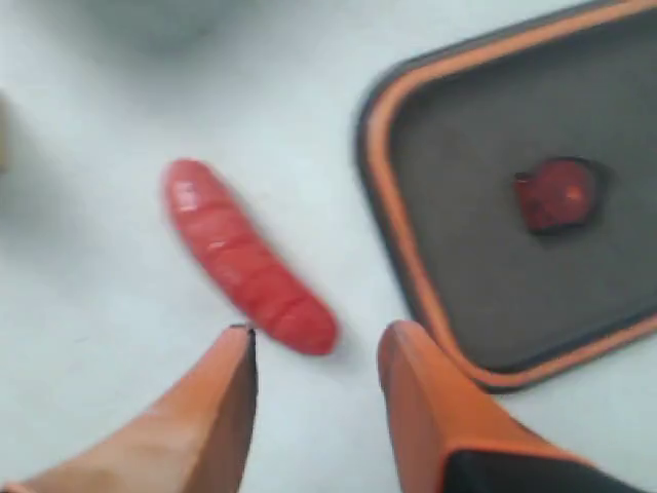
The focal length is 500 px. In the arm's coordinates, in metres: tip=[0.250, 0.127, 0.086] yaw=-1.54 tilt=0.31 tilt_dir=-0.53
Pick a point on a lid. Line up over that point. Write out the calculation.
Lid: at (482, 235)
Spot straight below the gripper: (288, 284)
Error right in the picture ≈ 0.094 m
Error up in the picture ≈ 0.016 m
Picture right, in the arm's axes = (cos(yaw), sin(yaw)) = (cos(-1.54), sin(-1.54)) = (0.031, -1.000)
Picture up, in the arm's axes = (-sin(yaw), cos(yaw)) = (1.000, 0.031)
Move = error right × picture right + error up × picture up = 0.094 × (0.031, -1.000) + 0.016 × (1.000, 0.031) = (0.019, -0.094) m
Goal = tip + move = (0.250, 0.127) + (0.019, -0.094) = (0.269, 0.033) m
Length of the move = √(0.019² + (-0.094)²) = 0.096 m
Lined up already (within 0.02 m)? 0.096 ≥ 0.02, so no
